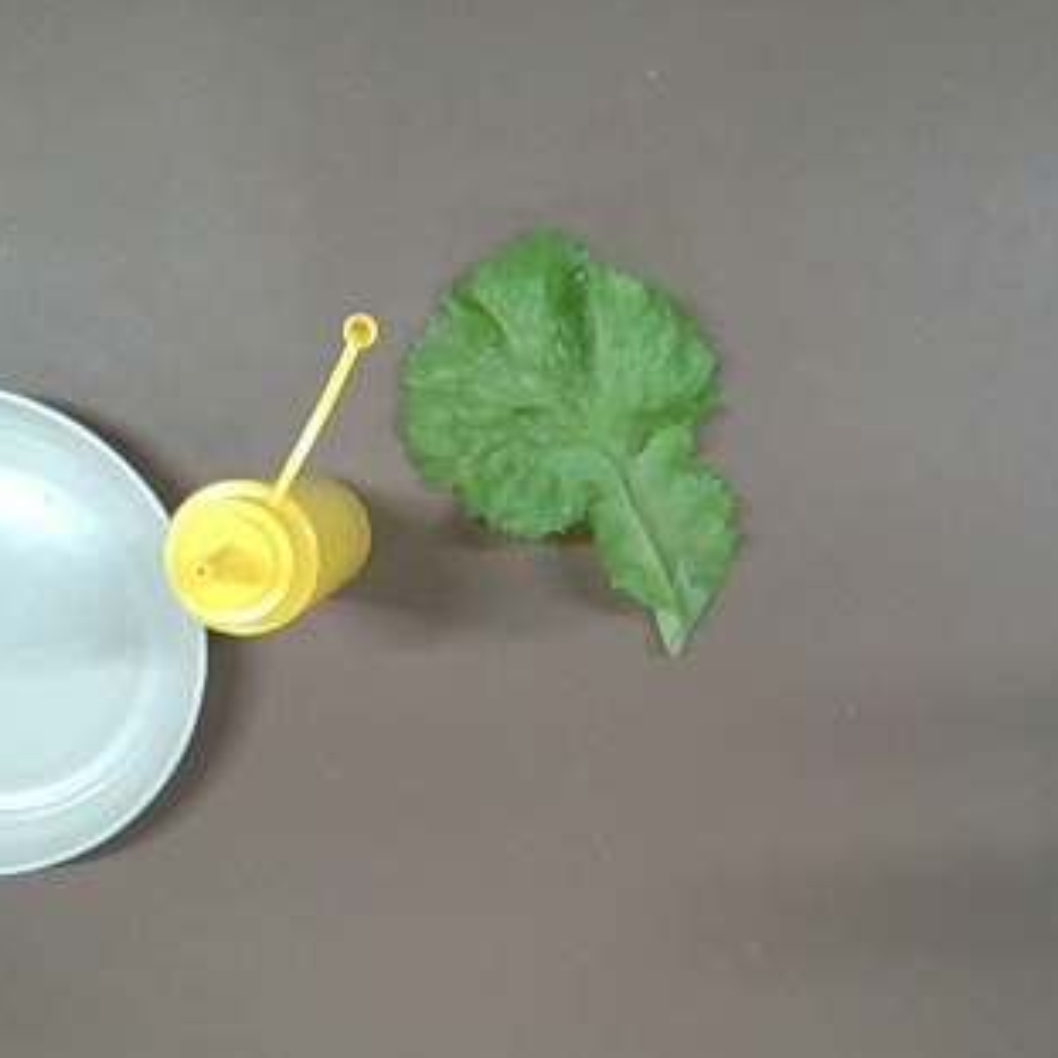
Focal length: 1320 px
Which is horizontally closer to the image's left edge, the leaf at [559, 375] or the yellow squeeze bottle at [256, 552]?
The yellow squeeze bottle.
In a horizontally flipped copy of this photo, which side would the yellow squeeze bottle at [256, 552] be on compared with the leaf, left or right?
Right.
